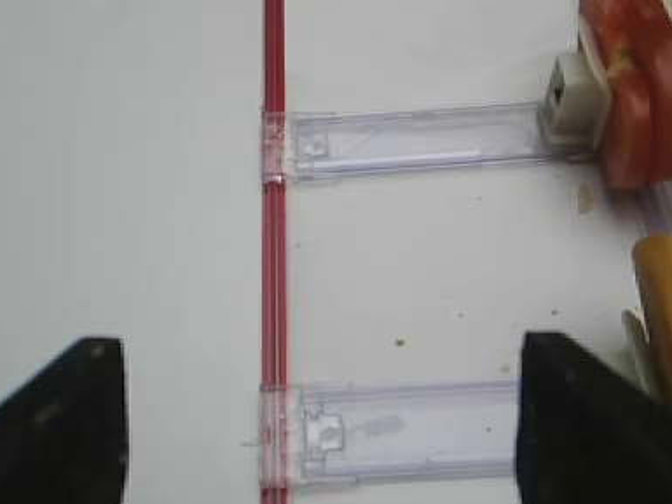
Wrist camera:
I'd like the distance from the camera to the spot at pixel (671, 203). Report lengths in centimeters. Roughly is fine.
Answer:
~38 centimeters
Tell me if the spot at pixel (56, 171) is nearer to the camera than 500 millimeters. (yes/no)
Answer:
yes
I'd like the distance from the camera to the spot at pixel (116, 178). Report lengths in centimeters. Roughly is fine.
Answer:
~40 centimeters
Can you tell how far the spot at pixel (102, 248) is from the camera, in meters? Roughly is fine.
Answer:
~0.38 meters
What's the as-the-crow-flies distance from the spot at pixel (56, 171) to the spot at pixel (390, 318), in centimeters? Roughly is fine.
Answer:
~18 centimeters
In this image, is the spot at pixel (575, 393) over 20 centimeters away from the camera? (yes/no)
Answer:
no
